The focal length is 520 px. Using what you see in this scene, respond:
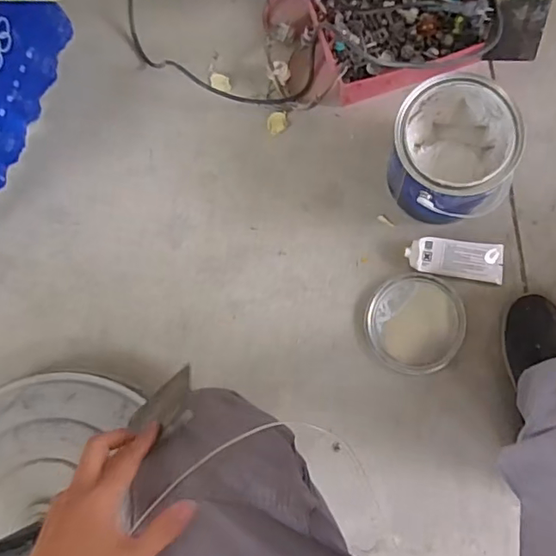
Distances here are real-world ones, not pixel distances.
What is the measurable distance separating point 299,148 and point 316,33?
165mm

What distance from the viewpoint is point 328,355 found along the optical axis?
735mm

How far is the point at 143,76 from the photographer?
807 mm

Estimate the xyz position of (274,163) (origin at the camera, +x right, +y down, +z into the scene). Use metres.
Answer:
(-0.001, -0.168, 0.780)

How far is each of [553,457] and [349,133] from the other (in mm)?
579

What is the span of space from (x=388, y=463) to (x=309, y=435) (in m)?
0.12

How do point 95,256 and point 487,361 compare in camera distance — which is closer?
point 487,361

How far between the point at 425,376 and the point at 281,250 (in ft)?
0.90

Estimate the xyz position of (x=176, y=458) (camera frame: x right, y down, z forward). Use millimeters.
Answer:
(-88, 162, 477)

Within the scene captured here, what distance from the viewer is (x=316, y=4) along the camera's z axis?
776 millimetres

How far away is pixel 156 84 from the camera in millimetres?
802

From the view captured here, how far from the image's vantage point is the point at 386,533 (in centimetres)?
69.3

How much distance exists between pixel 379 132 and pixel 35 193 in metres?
0.52

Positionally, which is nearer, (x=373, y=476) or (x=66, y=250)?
(x=373, y=476)

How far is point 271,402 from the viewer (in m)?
0.73

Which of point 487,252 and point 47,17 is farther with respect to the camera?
point 47,17

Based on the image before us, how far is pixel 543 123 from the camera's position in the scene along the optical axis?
73.1cm

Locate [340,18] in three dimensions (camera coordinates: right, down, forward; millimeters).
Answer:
(95, -382, 771)

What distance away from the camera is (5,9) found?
0.71 m

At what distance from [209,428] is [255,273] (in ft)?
1.02

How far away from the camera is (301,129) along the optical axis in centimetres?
77.8
